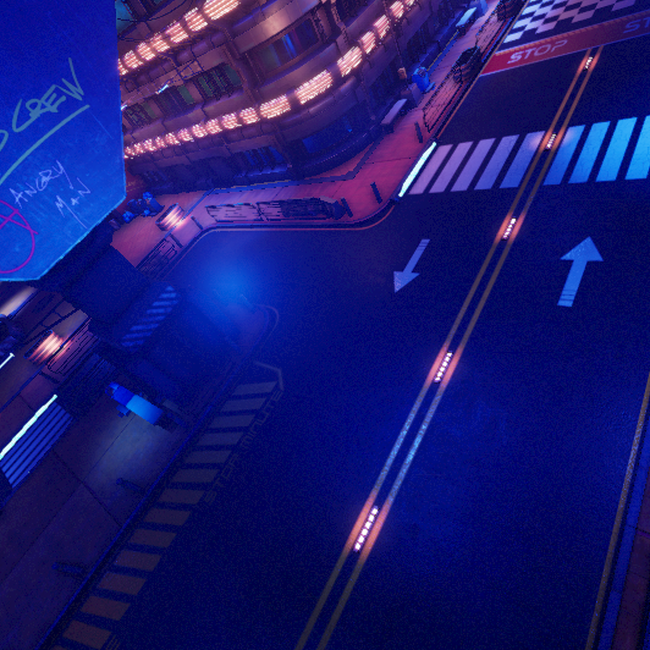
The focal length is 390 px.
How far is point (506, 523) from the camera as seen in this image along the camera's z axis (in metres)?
8.57

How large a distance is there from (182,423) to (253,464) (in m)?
3.70

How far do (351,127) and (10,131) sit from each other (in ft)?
60.0

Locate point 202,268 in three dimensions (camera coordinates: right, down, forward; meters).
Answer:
(-7.36, -3.35, 23.61)

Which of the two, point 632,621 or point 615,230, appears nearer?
point 632,621

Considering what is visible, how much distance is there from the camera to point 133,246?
31047 millimetres

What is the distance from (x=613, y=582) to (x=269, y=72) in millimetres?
24001

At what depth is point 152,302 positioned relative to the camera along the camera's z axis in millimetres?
14821

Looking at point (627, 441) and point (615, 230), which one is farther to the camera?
point (615, 230)

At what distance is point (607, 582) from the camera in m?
7.25

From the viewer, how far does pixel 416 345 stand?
507 inches

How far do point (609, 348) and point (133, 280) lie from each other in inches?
597

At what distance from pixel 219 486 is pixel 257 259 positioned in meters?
12.3

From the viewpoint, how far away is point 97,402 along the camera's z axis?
1896 centimetres

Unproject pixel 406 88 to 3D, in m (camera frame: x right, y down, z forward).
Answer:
(4.82, -13.96, 23.75)

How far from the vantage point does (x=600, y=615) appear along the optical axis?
7.01 meters

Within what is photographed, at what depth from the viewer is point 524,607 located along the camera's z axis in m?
7.53

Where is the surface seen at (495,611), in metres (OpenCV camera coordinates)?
(3.45, 5.82, 7.68)

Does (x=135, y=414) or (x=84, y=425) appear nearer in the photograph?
(x=135, y=414)

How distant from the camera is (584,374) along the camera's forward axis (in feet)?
32.5

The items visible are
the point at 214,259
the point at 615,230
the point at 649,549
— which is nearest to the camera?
the point at 649,549

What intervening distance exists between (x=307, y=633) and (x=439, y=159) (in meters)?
19.6

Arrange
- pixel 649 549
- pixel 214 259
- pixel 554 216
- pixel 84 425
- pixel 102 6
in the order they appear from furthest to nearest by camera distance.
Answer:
pixel 214 259 > pixel 84 425 > pixel 554 216 > pixel 102 6 > pixel 649 549
